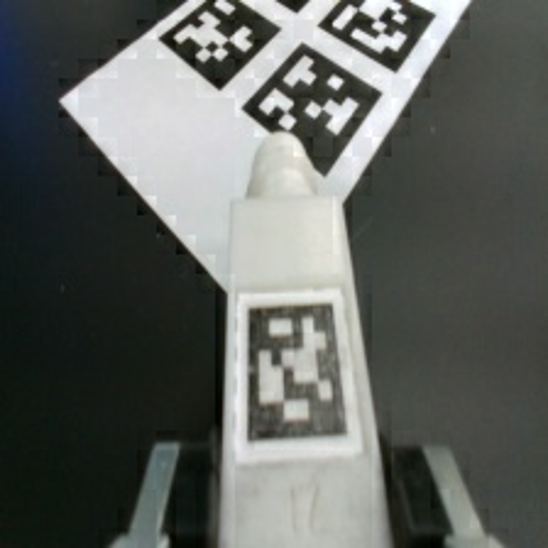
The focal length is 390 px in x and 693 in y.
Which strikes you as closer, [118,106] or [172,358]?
[172,358]

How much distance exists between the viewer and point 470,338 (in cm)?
12.4

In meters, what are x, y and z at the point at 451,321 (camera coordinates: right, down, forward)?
(0.057, 0.010, 0.127)

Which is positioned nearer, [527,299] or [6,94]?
[527,299]

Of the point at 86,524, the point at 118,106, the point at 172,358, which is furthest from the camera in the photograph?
the point at 118,106

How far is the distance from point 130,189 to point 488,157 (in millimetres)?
149

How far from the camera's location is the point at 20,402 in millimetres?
119

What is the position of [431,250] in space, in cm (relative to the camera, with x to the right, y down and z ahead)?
(5.6, -0.4, 14.1)

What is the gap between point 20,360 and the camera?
0.412ft

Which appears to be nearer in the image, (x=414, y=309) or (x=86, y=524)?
(x=86, y=524)

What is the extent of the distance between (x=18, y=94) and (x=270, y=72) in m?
0.13

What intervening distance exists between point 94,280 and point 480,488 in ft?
0.42

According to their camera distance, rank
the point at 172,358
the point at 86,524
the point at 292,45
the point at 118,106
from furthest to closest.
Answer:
the point at 292,45
the point at 118,106
the point at 172,358
the point at 86,524

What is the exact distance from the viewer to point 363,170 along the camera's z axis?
0.529 feet

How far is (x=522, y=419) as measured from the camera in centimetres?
11.2

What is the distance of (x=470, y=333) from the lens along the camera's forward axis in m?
0.12

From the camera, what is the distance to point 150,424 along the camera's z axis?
0.375 ft

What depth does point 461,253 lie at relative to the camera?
140 mm

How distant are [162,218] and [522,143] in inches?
5.99

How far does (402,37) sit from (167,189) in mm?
132

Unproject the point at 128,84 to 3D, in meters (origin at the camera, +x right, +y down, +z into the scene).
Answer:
(-0.075, -0.052, 0.195)

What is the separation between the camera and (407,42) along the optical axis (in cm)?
20.5

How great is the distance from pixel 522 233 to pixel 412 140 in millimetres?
47
